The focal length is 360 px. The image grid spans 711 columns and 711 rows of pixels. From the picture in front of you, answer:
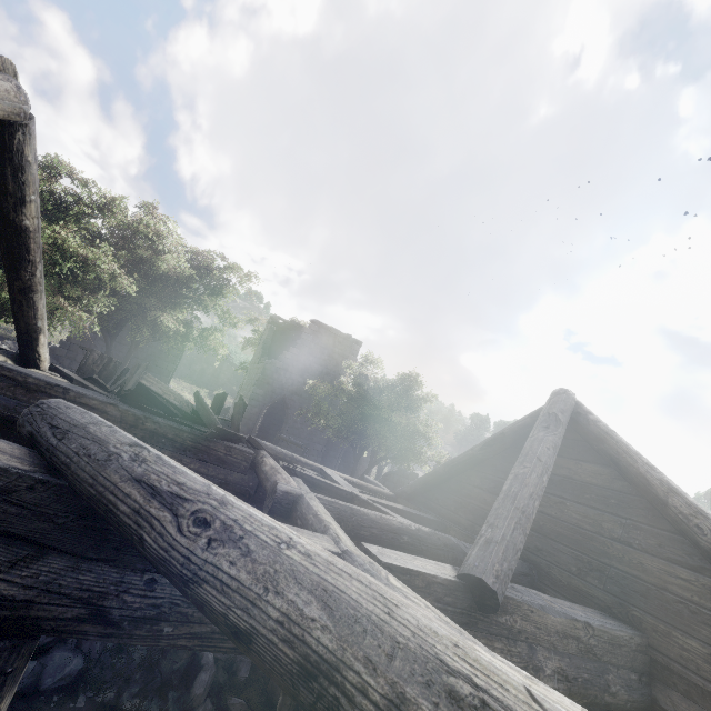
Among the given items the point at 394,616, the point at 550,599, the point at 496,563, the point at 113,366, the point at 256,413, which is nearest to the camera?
the point at 394,616

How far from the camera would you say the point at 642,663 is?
436cm

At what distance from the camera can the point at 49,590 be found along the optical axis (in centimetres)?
212

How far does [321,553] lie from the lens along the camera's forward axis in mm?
1397

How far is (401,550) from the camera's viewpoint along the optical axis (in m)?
5.05

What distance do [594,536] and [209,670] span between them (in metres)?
6.70

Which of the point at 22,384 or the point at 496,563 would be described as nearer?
the point at 496,563

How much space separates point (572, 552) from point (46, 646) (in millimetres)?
8358

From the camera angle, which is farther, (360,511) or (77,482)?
(360,511)

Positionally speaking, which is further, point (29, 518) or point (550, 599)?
point (550, 599)

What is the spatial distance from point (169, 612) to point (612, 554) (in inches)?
231

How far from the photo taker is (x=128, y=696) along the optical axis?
17.9ft

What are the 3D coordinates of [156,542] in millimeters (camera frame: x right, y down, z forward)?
(-886, 831, 1579)

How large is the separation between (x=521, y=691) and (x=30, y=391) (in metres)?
6.96

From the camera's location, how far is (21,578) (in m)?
2.07

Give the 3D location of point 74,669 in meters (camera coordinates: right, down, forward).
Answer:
(-4.23, 4.73, 5.36)

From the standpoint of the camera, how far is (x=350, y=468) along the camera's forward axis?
1180 inches

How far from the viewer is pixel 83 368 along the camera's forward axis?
6.77 meters

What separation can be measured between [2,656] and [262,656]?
2.03 m

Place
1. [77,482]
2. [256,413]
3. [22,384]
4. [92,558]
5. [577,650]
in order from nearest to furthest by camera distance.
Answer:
[77,482] < [92,558] < [577,650] < [22,384] < [256,413]

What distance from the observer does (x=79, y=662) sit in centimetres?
543

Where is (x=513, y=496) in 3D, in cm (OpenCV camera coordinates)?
(191, 169, 428)

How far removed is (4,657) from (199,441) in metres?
4.23
